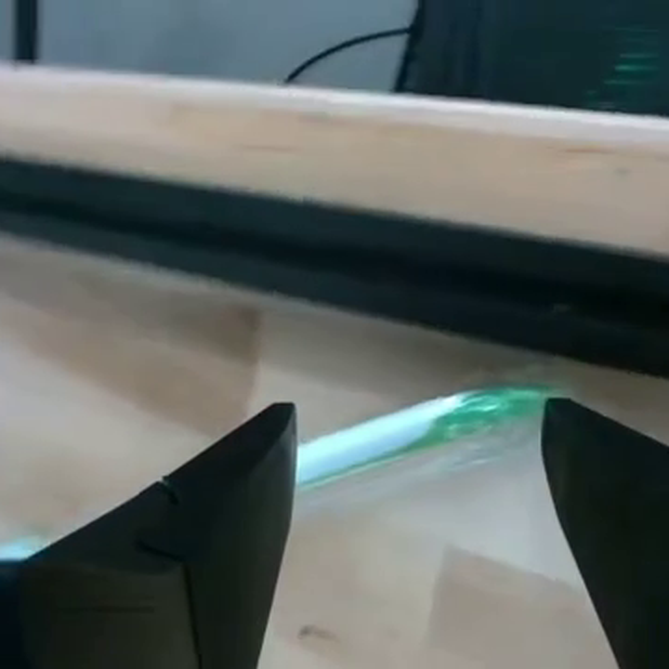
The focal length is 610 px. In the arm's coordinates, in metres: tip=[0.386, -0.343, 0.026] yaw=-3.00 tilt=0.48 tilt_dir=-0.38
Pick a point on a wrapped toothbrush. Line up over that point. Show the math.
Wrapped toothbrush: pixel (396, 437)
Going straight down, the gripper lands at: (462, 408)
Offset right in the picture ≈ -0.014 m
Offset up in the picture ≈ -0.008 m
Picture right, in the arm's axes = (cos(yaw), sin(yaw)) = (cos(-3.00), sin(-3.00)) = (-0.990, -0.141)
Picture up, in the arm's axes = (-sin(yaw), cos(yaw)) = (0.141, -0.990)
Move = offset right · picture right + offset up · picture up = -0.014 · (-0.990, -0.141) + (-0.008) · (0.141, -0.990) = (0.013, 0.010) m
New position = tip + move = (0.386, -0.343) + (0.013, 0.010) = (0.399, -0.333) m
Distance to move = √(0.013² + 0.010²) = 0.016 m
Lined up before moving (within 0.02 m)? 0.016 < 0.02, so yes
